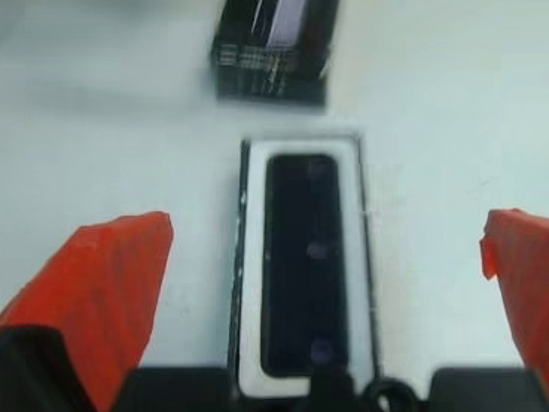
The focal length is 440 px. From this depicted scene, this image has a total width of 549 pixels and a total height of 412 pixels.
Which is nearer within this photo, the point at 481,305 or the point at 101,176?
the point at 481,305

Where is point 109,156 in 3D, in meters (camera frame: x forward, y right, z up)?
(0.223, -0.077, 0.022)

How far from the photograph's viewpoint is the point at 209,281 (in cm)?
18.7

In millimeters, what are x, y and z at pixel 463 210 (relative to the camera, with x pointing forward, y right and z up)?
(202, 89, -2)

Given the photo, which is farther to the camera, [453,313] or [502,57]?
[502,57]

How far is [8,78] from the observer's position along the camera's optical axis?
25.0cm

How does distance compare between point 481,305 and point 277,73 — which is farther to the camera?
point 277,73

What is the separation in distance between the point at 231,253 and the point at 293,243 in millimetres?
35

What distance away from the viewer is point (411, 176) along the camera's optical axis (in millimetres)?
214

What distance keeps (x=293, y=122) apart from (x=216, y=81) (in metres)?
0.042

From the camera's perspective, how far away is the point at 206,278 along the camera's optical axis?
0.615 feet

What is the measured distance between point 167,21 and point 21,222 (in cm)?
14.1

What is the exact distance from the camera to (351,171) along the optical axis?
0.629 feet

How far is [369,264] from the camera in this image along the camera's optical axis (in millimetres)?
169

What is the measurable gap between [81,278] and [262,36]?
179 millimetres

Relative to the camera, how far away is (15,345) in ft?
0.231

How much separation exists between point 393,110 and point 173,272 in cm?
14.0

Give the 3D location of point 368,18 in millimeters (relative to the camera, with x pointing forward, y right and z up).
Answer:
(279, 57, 112)

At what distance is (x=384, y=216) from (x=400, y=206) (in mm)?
10

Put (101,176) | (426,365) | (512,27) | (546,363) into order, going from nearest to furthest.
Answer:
(546,363)
(426,365)
(101,176)
(512,27)

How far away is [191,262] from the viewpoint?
0.192 metres

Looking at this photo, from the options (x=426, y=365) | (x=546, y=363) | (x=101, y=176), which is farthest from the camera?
(x=101, y=176)

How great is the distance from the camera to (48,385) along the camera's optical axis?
7.6 cm
